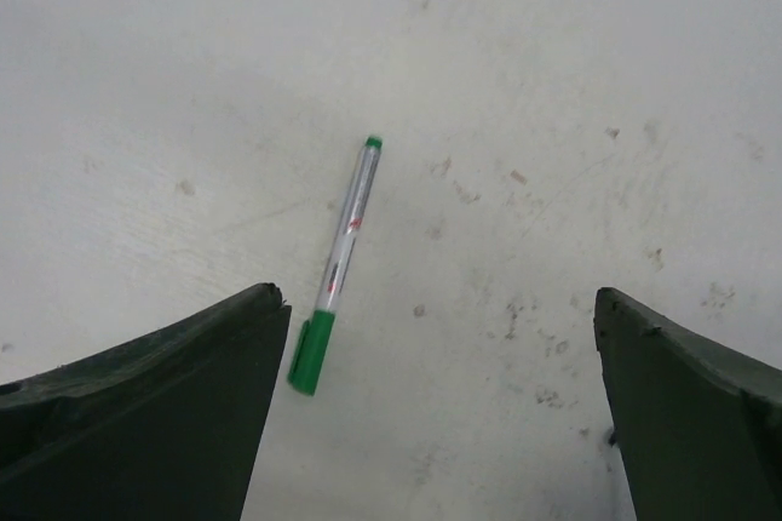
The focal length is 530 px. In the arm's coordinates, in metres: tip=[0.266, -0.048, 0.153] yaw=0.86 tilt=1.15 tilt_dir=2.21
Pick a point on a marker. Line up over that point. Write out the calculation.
Marker: at (305, 366)
Going straight down, the gripper lands at: (328, 319)
Gap right in the picture ≈ -0.010 m
Gap up in the picture ≈ -0.024 m
Picture right, in the arm's axes = (cos(yaw), sin(yaw)) = (cos(0.86), sin(0.86)) = (0.652, 0.758)
Picture up, in the arm's axes = (-sin(yaw), cos(yaw)) = (-0.758, 0.652)
Move = gap right · picture right + gap up · picture up = -0.010 · (0.652, 0.758) + (-0.024) · (-0.758, 0.652) = (0.012, -0.023) m
Goal = tip + move = (0.266, -0.048) + (0.012, -0.023) = (0.278, -0.071) m
Length of the move = √(0.012² + (-0.023)²) = 0.026 m
Lined up to begin with (within 0.02 m)? 0.026 ≥ 0.02, so no
